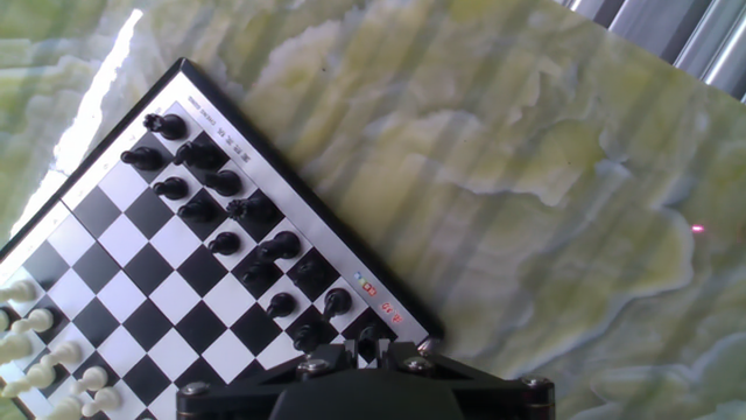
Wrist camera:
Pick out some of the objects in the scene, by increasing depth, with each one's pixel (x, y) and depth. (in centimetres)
black chess piece: [338, 301], 27.7 cm
black chess piece: [286, 245], 28.1 cm
black chess piece: [198, 155], 28.1 cm
black chess piece: [258, 208], 28.2 cm
black chess piece: [282, 305], 28.4 cm
black chess piece: [226, 183], 28.5 cm
black chess piece: [226, 243], 28.8 cm
black chess piece: [169, 126], 28.9 cm
black chess piece: [173, 188], 28.9 cm
black chess piece: [199, 211], 29.0 cm
black chess piece: [146, 159], 29.1 cm
white chess piece: [107, 398], 30.0 cm
white chess piece: [94, 378], 30.1 cm
black and white chessboard: [140, 265], 30.1 cm
white chess piece: [13, 347], 30.5 cm
white chess piece: [41, 320], 30.5 cm
white chess piece: [40, 376], 30.5 cm
white chess piece: [69, 352], 30.6 cm
white chess piece: [22, 291], 30.7 cm

